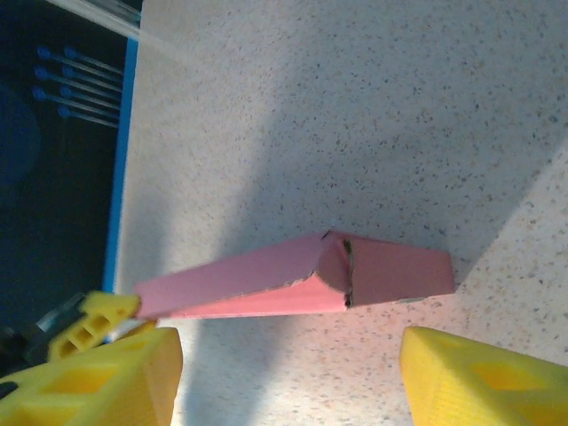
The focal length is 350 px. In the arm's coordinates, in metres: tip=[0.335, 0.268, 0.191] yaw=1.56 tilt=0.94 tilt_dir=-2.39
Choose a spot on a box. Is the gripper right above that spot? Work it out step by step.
Box: pixel (292, 279)
Where the gripper would land: (483, 303)
Offset right in the picture ≈ -0.031 m
Offset up in the picture ≈ 0.018 m
Picture right, in the arm's axes = (cos(yaw), sin(yaw)) = (cos(1.56), sin(1.56)) = (0.011, 1.000)
Picture up, in the arm's axes = (-sin(yaw), cos(yaw)) = (-1.000, 0.011)
Move = offset right × picture right + offset up × picture up = -0.031 × (0.011, 1.000) + 0.018 × (-1.000, 0.011) = (-0.018, -0.031) m
New position = tip + move = (0.335, 0.268) + (-0.018, -0.031) = (0.317, 0.237) m
Distance to move = √((-0.018)² + (-0.031)²) = 0.036 m
Lined up (within 0.02 m)? 0.036 ≥ 0.02, so no
